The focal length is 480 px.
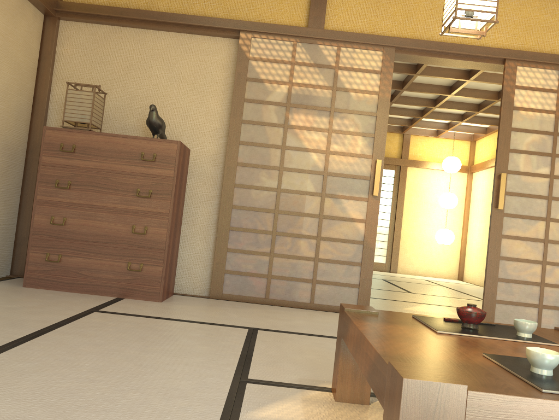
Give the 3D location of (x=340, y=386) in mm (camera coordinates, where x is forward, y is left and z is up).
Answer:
(1821, -231, -662)

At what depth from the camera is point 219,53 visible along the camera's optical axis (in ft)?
13.8

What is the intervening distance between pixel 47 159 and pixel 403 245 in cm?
782

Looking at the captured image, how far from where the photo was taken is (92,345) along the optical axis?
7.24 ft

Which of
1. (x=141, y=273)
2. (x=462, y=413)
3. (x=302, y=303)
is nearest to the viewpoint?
(x=462, y=413)

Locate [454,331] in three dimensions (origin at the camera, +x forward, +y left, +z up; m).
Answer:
(1.60, -0.58, -0.40)

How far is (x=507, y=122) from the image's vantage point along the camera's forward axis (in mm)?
4060

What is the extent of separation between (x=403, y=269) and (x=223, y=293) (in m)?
6.73

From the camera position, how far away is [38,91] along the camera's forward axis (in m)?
4.13

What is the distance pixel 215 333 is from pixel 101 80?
2.60 meters

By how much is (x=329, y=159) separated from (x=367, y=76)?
77 cm

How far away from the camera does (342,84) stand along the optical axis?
4.09 m

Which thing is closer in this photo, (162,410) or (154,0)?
(162,410)

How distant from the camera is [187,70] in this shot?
165 inches

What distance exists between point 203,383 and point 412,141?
29.7 ft

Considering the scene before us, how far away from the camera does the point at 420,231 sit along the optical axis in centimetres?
1004

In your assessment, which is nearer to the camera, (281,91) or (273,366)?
(273,366)

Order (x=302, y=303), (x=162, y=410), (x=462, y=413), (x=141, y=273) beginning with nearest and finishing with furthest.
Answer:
1. (x=462, y=413)
2. (x=162, y=410)
3. (x=141, y=273)
4. (x=302, y=303)

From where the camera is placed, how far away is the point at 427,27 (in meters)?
4.21

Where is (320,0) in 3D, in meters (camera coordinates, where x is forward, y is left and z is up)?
(4.17, -0.35, 1.80)

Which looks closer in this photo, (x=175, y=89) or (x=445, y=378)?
(x=445, y=378)

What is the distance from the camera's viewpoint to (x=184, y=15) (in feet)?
13.6

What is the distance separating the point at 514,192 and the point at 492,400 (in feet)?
11.4
